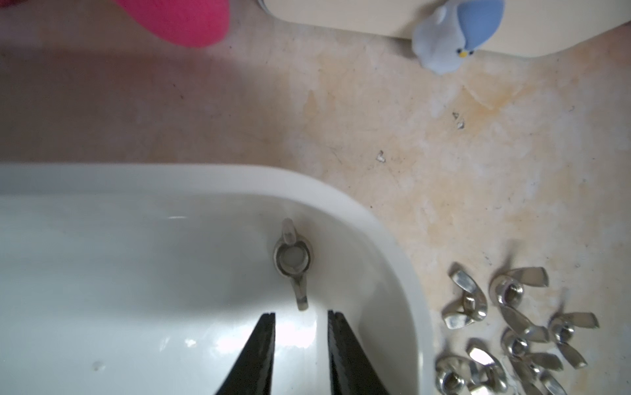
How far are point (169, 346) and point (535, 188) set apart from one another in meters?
0.23

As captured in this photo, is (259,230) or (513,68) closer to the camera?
(259,230)

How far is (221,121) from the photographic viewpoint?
107 millimetres

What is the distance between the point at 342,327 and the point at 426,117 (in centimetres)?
11.3

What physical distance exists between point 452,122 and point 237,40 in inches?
4.90

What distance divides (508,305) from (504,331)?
0.83 inches

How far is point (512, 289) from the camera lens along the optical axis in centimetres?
13.9

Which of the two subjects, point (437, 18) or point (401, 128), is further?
point (401, 128)

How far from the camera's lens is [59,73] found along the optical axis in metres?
0.10

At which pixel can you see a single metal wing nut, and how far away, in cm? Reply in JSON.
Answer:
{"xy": [293, 260], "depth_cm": 11.2}

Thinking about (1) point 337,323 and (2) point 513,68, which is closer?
(1) point 337,323

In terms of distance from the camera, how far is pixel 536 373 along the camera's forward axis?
0.491 ft

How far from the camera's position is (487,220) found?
0.452 ft

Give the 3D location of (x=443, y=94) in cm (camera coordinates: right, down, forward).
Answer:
(7.9, -5.6, 12.7)

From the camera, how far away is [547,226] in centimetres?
14.6

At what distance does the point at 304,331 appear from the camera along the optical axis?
0.390ft

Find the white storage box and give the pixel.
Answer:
[340, 191]

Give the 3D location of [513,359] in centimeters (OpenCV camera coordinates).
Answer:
(13.8, 10.0, 14.6)

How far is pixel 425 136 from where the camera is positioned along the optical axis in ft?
0.42
